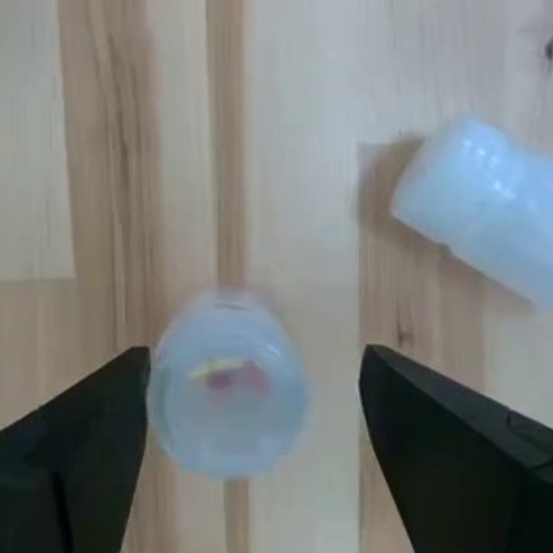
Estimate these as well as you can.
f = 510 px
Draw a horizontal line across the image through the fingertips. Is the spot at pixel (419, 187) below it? no
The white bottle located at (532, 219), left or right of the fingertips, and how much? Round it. 7 centimetres right
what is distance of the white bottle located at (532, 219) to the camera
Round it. around 12 centimetres
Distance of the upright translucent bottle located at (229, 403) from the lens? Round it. around 10 centimetres
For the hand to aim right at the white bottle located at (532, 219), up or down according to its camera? up
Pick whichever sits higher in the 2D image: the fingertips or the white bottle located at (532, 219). the white bottle located at (532, 219)
